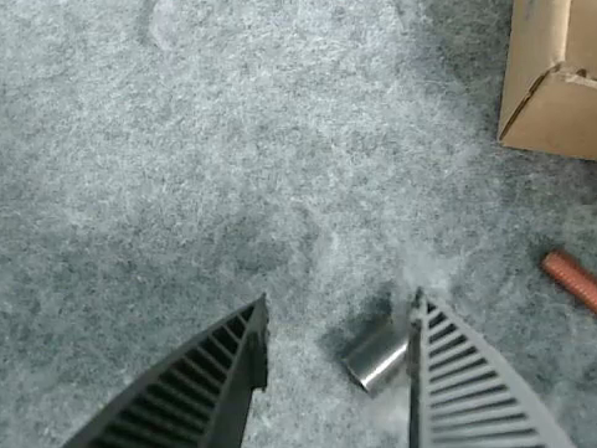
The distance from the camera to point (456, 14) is 21.6cm.
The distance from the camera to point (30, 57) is 21.8cm.
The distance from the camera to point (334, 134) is 20.2cm.
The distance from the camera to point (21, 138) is 20.7cm.
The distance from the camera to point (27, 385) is 18.1cm.
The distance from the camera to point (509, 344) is 17.9cm.
